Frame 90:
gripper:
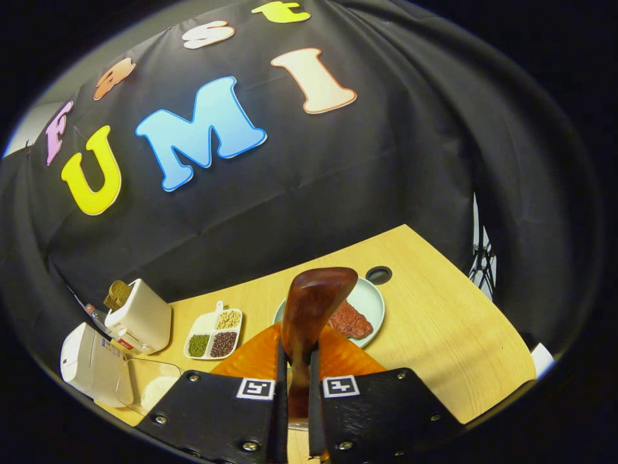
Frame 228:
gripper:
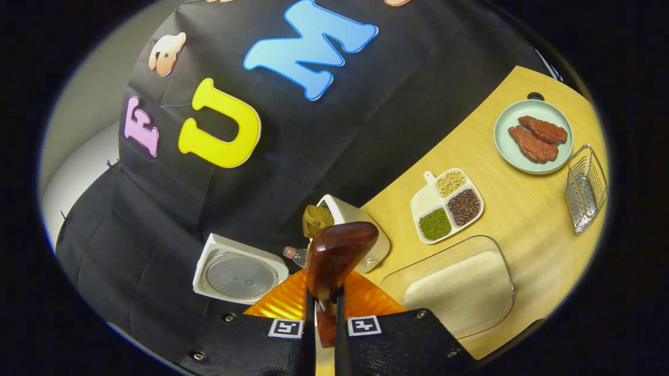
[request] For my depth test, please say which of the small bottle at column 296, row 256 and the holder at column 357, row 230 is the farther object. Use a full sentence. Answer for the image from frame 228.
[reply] Comparing the holder at column 357, row 230 and the small bottle at column 296, row 256, the more distant object is the small bottle.
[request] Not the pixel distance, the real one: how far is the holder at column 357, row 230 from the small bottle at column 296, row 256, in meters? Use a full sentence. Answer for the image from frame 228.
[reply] From the holder at column 357, row 230 to the small bottle at column 296, row 256 it is 0.39 m.
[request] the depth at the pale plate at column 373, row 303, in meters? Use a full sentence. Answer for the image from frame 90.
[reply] The distance between the lens and the pale plate at column 373, row 303 is 0.31 m.
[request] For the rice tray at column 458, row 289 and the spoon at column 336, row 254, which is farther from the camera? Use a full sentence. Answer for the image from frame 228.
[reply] Comparing the spoon at column 336, row 254 and the rice tray at column 458, row 289, the more distant object is the rice tray.
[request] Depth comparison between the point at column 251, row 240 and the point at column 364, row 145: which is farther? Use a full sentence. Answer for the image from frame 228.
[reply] Between the point at column 364, row 145 and the point at column 251, row 240, the one that lies farther from the camera is the point at column 251, row 240.
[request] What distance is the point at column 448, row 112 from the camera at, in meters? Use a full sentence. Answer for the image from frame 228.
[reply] The point at column 448, row 112 has a depth from the camera of 0.50 m.
